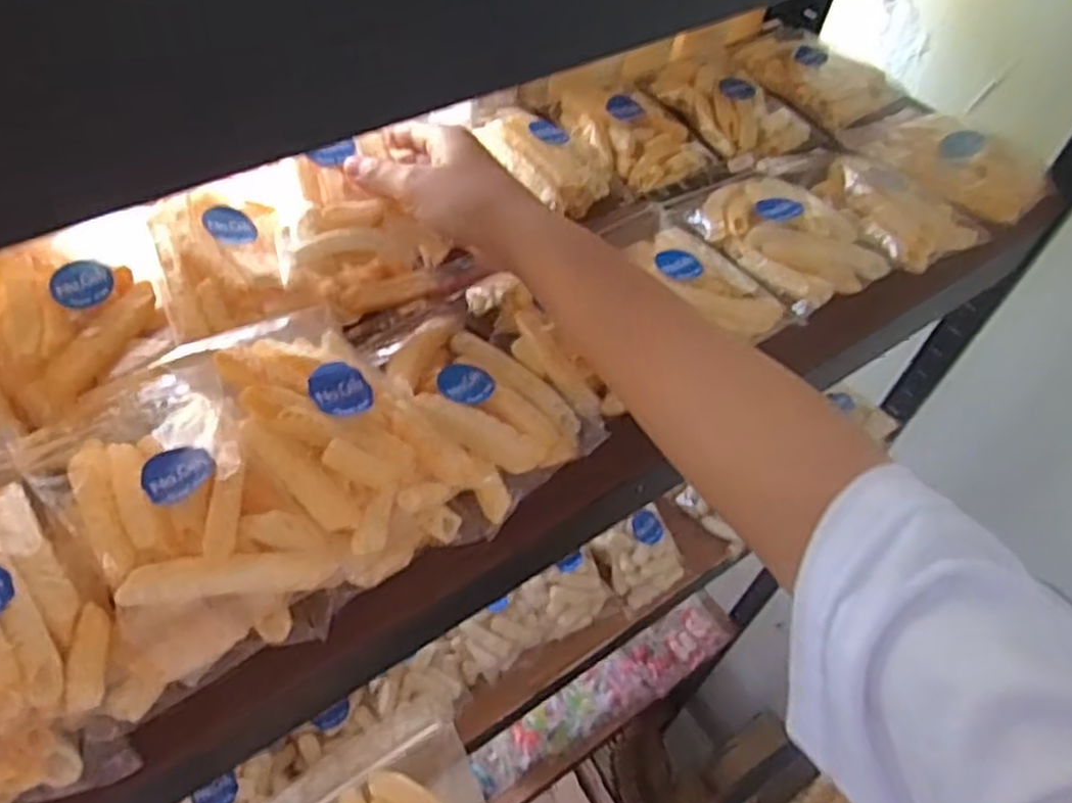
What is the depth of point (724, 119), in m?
0.623
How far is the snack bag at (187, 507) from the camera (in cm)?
35.2
